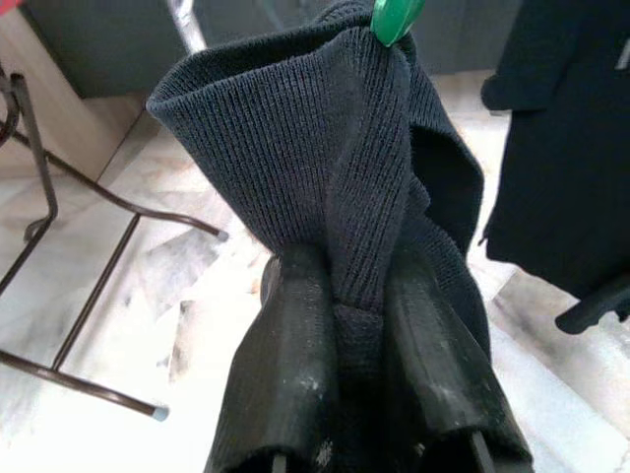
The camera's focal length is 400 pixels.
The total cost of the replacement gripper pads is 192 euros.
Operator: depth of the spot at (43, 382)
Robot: Approximately 0.858 meters.
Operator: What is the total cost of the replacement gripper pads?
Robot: The total cost of the replacement gripper pads is 192 euros.
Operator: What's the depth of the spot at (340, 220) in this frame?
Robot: Approximately 0.078 meters.
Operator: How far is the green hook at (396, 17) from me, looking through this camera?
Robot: Approximately 0.070 meters.
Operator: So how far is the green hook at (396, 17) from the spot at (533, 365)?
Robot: Approximately 0.856 meters.
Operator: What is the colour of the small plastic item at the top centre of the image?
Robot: It is green.
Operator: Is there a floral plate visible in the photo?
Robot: No, there is not.
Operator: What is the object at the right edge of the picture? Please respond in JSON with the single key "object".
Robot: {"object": "dark piece of fabric or clothing"}
